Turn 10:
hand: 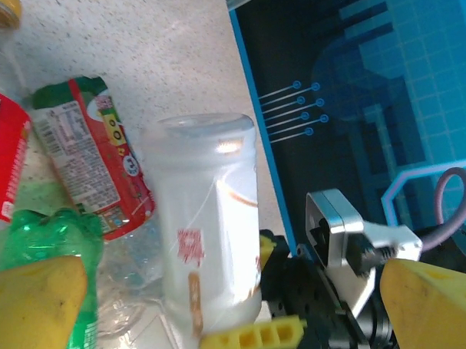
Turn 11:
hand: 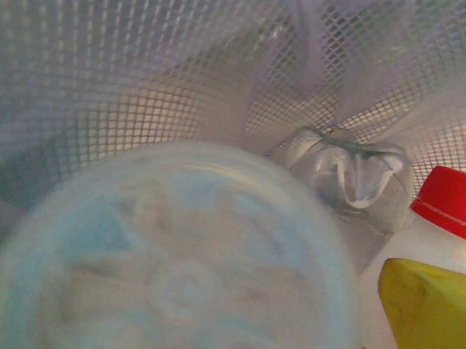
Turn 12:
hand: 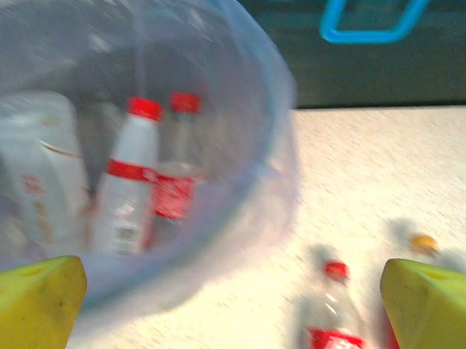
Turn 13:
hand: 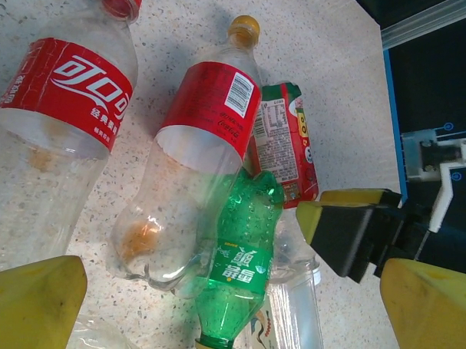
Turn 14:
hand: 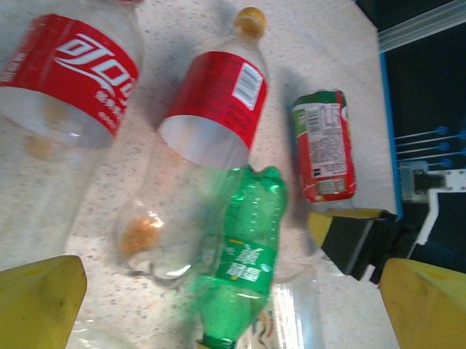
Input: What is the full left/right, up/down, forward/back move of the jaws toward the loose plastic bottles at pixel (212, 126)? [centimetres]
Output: 1 cm to the left, then 0 cm up, then 12 cm forward
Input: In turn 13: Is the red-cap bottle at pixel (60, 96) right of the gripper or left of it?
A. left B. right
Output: A. left
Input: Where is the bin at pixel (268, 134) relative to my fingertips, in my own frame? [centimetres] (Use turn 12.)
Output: 2 cm to the right, then 1 cm up, then 8 cm forward
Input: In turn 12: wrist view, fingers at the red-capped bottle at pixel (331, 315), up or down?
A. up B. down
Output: B. down
